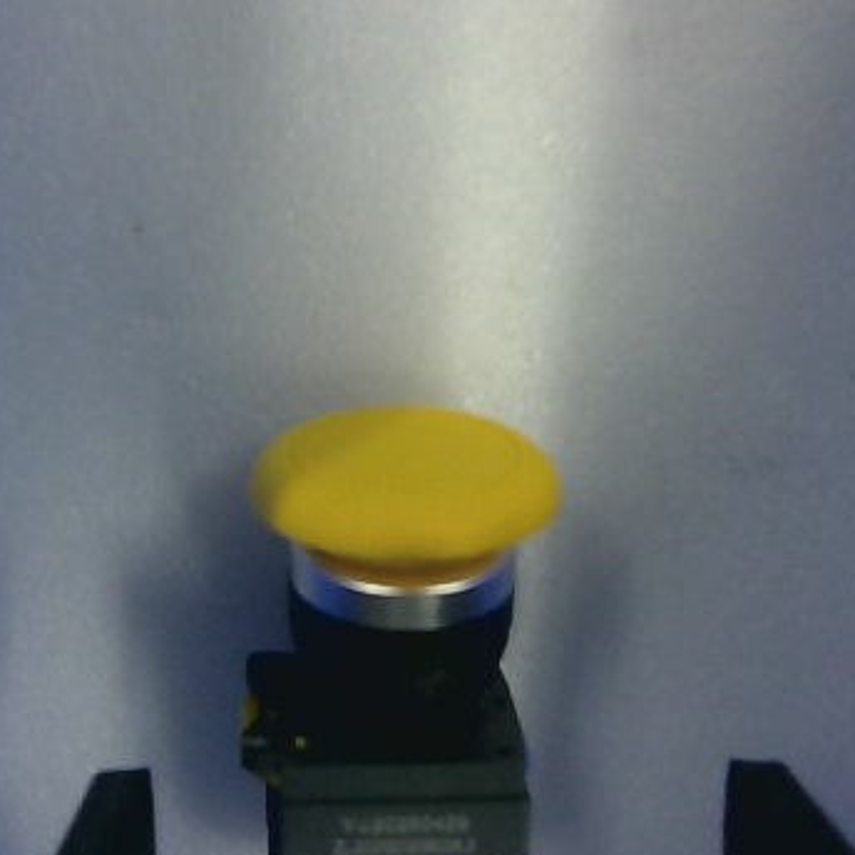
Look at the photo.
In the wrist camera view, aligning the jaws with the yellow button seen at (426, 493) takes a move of zero centimetres to the left and four centimetres up.
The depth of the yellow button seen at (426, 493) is sixteen centimetres.
